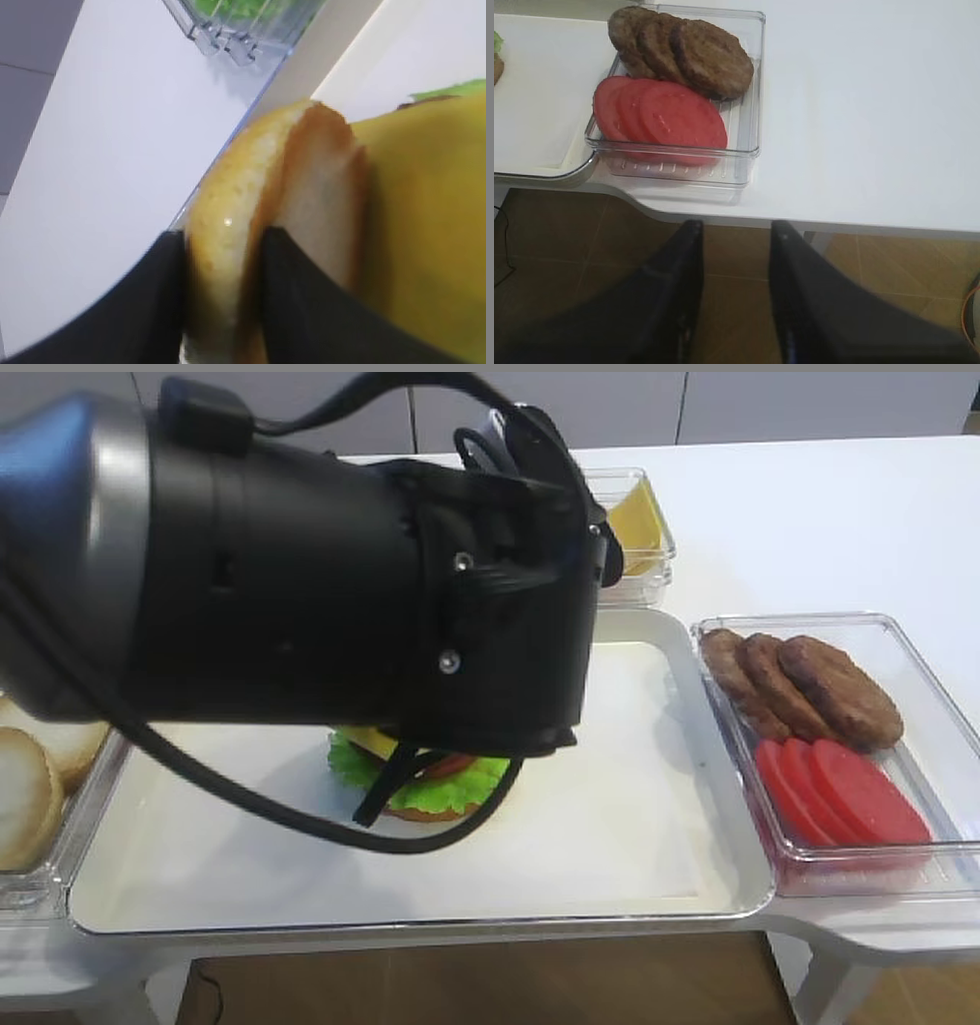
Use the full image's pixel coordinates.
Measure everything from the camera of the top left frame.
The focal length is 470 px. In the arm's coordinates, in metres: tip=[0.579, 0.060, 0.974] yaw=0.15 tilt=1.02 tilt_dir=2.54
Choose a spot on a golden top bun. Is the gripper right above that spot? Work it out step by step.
Golden top bun: pixel (241, 204)
Spot straight below the gripper: (397, 282)
Gap right in the picture ≈ 0.015 m (measured in the arm's xy plane; from this camera angle, the point appears left of the landing spot)
Gap up in the picture ≈ 0.017 m
Picture right, in the arm's axes = (cos(yaw), sin(yaw)) = (cos(0.15), sin(0.15)) = (0.989, 0.149)
Picture up, in the arm's axes = (-sin(yaw), cos(yaw)) = (-0.149, 0.989)
Move = gap right × picture right + gap up × picture up = 0.015 × (0.989, 0.149) + 0.017 × (-0.149, 0.989) = (0.012, 0.019) m
Target = tip + move = (0.579, 0.060) + (0.012, 0.019) = (0.591, 0.079) m
Length of the move = √(0.012² + 0.019²) = 0.022 m
Lined up (within 0.02 m)? 0.022 ≥ 0.02, so no
